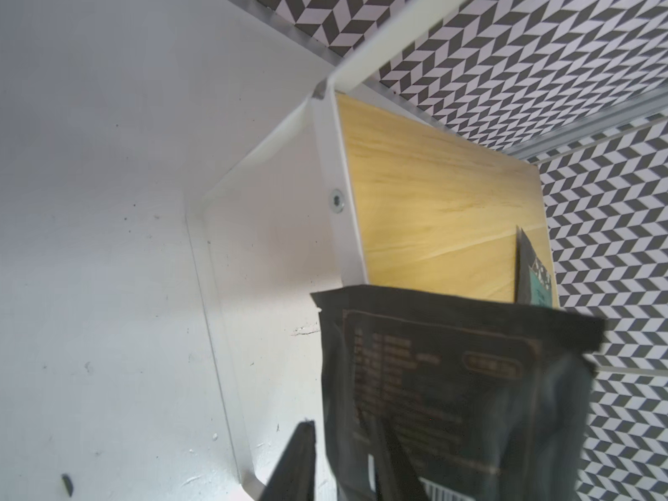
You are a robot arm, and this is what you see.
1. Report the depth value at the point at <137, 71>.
21.0 cm.
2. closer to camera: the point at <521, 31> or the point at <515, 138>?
The point at <521, 31>.
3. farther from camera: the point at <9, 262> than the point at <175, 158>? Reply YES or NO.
NO.
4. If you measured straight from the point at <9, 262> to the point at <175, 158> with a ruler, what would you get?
11.5 cm.
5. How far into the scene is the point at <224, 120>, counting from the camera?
25.1 cm.
